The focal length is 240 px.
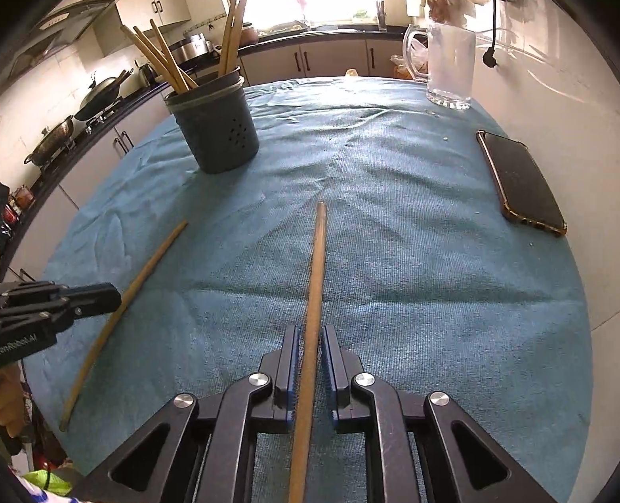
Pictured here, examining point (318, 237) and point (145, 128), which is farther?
point (145, 128)

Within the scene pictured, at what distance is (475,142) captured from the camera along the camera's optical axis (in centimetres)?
22.7

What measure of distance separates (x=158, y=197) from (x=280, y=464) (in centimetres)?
28.5

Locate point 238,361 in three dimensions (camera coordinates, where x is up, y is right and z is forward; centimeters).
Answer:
(-6.2, -4.1, 12.3)

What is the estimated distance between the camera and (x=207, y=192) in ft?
0.74

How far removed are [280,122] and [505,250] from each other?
11.83 inches

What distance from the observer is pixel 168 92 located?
40.67 inches

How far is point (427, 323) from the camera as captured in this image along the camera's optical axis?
0.398 ft

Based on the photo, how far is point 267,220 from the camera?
187 millimetres

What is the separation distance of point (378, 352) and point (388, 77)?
4.815ft

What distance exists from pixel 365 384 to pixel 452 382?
0.210 feet

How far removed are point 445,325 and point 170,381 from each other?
171 mm

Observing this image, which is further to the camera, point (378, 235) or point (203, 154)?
point (203, 154)

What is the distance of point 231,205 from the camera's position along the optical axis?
0.675 ft

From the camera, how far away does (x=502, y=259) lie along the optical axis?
13.6 centimetres

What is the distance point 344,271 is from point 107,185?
0.45m

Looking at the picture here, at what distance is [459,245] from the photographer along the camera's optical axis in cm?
14.8

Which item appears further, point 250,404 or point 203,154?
point 203,154

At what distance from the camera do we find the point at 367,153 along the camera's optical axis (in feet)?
0.73

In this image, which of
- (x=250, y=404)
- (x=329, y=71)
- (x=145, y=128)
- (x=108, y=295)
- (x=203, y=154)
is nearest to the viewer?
(x=250, y=404)

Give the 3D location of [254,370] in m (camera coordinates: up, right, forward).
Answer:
(-0.065, -0.030, 0.119)

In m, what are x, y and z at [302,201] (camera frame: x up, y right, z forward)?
(0.040, -0.006, 0.193)

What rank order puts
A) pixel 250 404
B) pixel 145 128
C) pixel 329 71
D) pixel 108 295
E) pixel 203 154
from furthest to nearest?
pixel 329 71, pixel 145 128, pixel 203 154, pixel 108 295, pixel 250 404
